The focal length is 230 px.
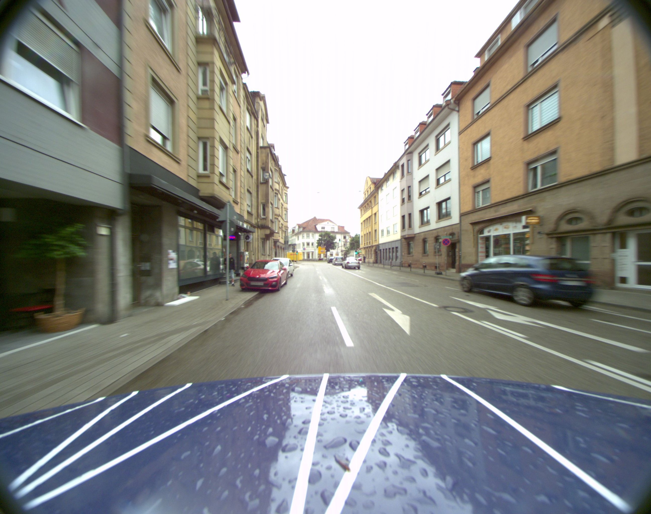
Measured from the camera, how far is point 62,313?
4964 millimetres

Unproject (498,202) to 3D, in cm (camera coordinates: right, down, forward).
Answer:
(1111, -372, 1483)

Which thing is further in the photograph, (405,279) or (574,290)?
(405,279)

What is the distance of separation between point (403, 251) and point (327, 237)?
154 ft

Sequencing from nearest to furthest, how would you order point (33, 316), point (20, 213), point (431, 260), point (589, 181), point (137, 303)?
point (33, 316) < point (20, 213) < point (137, 303) < point (589, 181) < point (431, 260)

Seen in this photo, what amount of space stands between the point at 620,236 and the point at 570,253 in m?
1.85

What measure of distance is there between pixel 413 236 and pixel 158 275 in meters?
25.4

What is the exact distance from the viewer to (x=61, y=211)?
4.92 metres

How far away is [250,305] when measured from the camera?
27.0 ft

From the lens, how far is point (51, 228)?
4.48 meters

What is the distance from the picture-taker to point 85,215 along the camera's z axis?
4.97 metres

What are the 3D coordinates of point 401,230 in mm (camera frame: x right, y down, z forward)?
(10114, -3909, 31078)

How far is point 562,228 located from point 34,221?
18.7 metres

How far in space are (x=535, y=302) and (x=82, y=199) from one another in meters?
11.3

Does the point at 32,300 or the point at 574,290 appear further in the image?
the point at 574,290

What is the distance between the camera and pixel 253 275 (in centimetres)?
1022

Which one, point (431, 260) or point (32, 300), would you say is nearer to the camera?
point (32, 300)

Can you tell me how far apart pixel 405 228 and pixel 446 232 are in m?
8.06

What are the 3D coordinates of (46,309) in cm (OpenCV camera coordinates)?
(-591, 105, 481)

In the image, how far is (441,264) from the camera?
21.4 meters

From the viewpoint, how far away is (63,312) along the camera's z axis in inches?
195

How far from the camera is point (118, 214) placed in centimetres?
527

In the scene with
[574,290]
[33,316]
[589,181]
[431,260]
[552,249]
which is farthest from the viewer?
[431,260]
